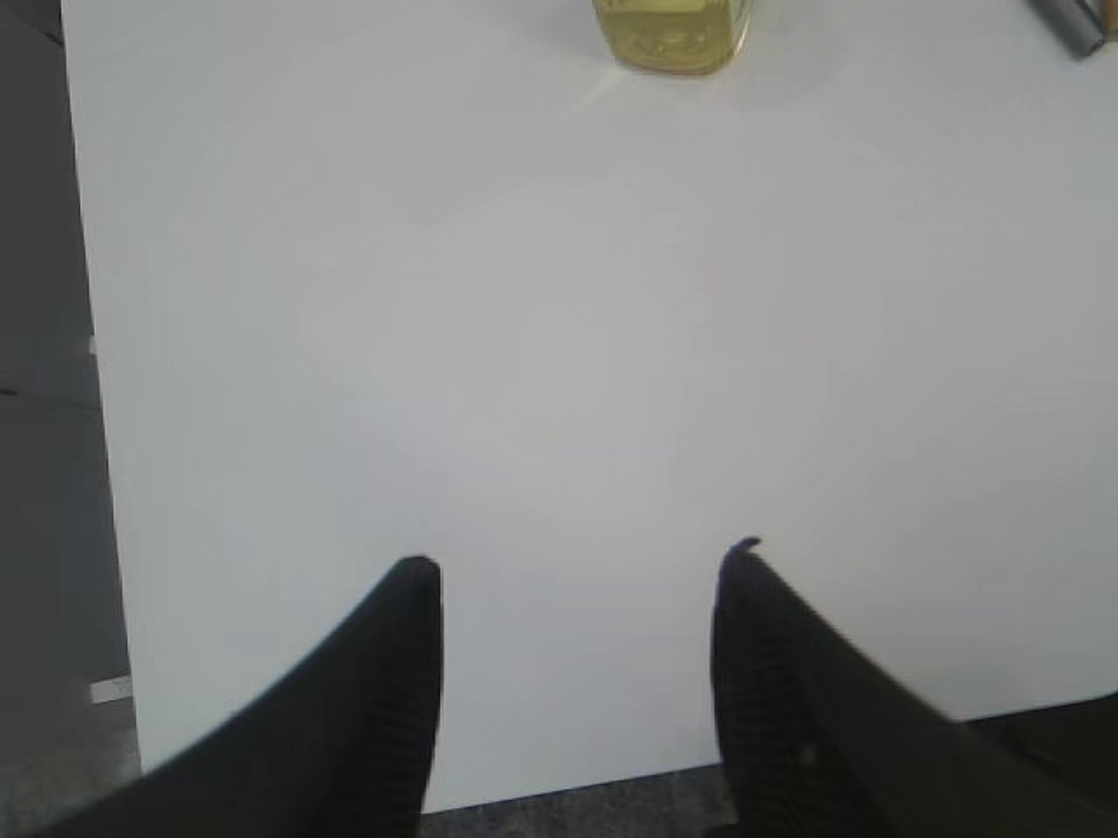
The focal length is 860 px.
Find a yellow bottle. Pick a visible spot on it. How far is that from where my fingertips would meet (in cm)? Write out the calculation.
Where the fingertips would meet: pixel (575, 616), depth ~ 12.0 cm
Yellow bottle: pixel (669, 35), depth ~ 35.9 cm
Forward = object depth - fingertip depth = 35.9 - 12.0 = 23.9 cm
Right of the fingertips ~ 4.3 cm
Down from the fingertips ~ -17.9 cm
Straight-line distance = sqrt(forward**2 + right**2 + down**2) = sqrt(23.9**2 + 4.3**2 + (-17.9)**2) = 30.2 cm
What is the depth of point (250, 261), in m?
0.416
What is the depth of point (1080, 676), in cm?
31.5
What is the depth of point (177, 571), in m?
0.403
